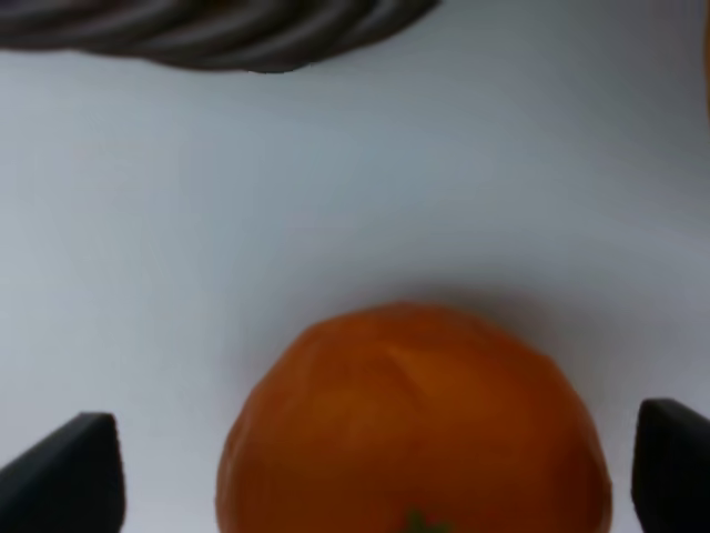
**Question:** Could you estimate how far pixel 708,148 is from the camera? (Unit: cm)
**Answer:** 16.7 cm from the camera.

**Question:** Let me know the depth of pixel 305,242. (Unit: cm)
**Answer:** Looks like 17.0 cm.

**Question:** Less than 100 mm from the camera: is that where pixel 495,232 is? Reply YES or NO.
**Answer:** NO.

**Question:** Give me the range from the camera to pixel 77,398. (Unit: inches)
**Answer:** Looks like 6.8 in.

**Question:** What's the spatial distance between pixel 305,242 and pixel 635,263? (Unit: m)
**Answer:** Roughly 0.082 m.

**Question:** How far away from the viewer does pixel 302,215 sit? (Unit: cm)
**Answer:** Somewhere near 17.0 cm.

